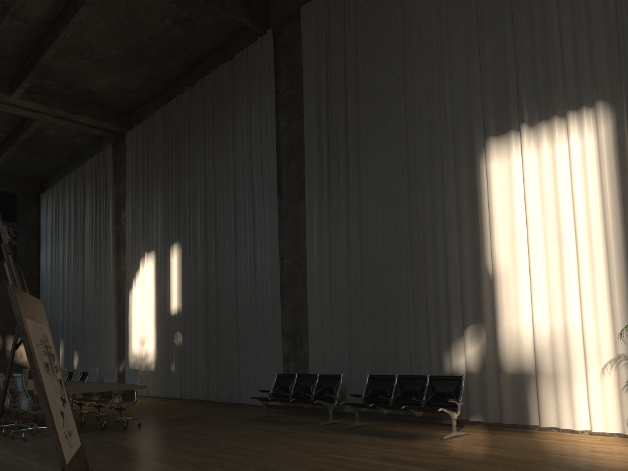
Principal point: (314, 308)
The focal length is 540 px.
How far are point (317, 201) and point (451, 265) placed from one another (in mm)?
3495

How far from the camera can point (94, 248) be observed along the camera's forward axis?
19.4 metres

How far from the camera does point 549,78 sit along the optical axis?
7670 mm

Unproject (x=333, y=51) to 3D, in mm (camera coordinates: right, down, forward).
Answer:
(391, -5189, 10900)

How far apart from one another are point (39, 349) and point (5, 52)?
602 inches

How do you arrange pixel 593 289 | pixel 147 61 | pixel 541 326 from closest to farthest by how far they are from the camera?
pixel 593 289, pixel 541 326, pixel 147 61

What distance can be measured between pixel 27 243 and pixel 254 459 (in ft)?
73.1

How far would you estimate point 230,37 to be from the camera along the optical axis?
13.8 m

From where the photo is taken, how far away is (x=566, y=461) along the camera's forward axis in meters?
5.65

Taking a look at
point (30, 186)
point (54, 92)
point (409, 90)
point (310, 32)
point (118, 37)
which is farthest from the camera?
point (30, 186)

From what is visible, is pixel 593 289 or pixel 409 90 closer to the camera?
pixel 593 289

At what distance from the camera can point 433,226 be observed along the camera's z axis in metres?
9.03

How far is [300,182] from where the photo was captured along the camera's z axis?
1174cm

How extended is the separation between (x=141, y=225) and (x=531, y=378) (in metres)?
12.9

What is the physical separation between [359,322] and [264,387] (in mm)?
3236

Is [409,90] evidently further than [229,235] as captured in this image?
No

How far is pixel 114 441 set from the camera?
7962mm

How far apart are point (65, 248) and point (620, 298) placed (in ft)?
66.9

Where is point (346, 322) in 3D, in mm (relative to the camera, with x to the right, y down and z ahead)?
(627, 277, 10297)

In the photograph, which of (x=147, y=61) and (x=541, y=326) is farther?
(x=147, y=61)

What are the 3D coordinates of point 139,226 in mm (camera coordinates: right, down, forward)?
(-5496, -2576, 16978)

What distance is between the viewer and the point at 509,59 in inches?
320

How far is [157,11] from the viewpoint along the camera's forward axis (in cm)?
1275
